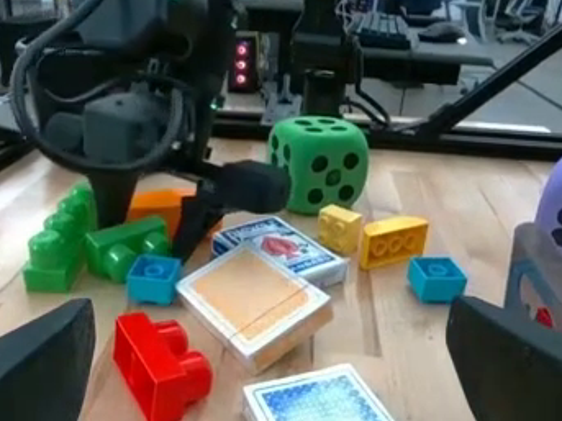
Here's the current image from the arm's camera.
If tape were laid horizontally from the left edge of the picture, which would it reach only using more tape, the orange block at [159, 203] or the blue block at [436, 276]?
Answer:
The blue block.
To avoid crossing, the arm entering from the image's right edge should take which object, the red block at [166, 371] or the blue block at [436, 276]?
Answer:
The blue block.
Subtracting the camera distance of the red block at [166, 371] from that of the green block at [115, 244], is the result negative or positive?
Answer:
Positive.
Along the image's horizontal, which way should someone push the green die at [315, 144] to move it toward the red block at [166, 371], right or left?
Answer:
Left.
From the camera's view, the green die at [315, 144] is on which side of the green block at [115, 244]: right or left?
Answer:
Right.
